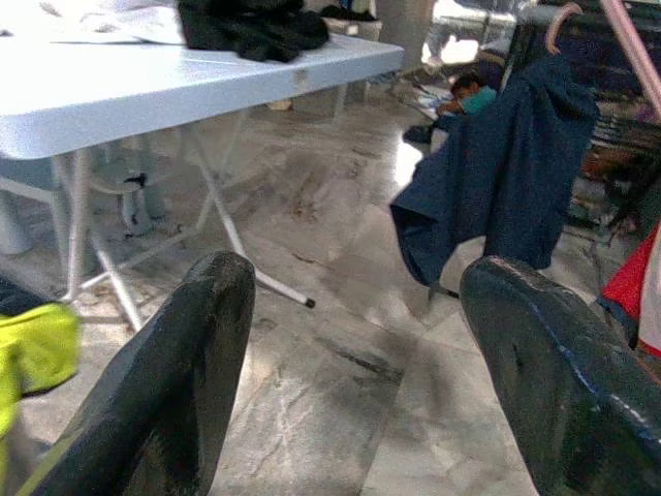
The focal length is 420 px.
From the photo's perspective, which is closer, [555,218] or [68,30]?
[68,30]

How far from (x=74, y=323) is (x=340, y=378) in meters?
0.789

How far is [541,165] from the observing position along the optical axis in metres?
0.707

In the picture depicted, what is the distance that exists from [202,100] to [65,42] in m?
0.264

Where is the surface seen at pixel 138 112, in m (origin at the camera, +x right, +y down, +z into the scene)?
(-0.205, -0.143, 0.441)

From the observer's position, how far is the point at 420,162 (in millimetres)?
637

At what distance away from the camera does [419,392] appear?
1.060m

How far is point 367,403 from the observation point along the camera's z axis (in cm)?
101.6

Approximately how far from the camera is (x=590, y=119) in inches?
28.52

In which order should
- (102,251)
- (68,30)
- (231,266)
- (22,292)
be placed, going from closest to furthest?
1. (231,266)
2. (22,292)
3. (68,30)
4. (102,251)

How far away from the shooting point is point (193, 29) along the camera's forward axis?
25.28 inches

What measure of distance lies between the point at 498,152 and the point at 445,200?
11.3 centimetres

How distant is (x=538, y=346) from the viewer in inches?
2.65

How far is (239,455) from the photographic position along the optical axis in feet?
2.896

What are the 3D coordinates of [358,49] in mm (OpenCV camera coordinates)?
(53, -400, 838)

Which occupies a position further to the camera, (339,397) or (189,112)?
(339,397)

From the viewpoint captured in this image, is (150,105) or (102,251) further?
(102,251)

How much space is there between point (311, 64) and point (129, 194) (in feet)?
1.901

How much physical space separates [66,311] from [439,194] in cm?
47.6

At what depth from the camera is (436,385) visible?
42.69 inches

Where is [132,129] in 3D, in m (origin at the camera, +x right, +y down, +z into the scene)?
(-0.212, -0.125, 0.441)

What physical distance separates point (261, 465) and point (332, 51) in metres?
0.845

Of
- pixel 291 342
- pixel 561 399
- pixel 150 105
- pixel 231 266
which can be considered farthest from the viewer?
pixel 291 342
